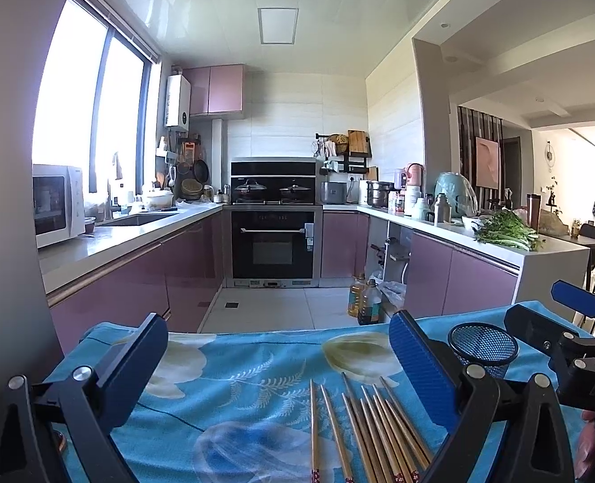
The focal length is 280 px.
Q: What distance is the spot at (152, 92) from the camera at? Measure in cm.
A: 197 cm.
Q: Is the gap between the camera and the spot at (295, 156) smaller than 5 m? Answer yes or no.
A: Yes.
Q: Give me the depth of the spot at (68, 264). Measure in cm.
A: 47 cm.
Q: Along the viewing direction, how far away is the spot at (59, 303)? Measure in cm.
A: 42 cm.
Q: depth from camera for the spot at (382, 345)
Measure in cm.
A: 40 cm.
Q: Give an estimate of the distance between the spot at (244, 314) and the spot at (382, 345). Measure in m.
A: 1.81 m.
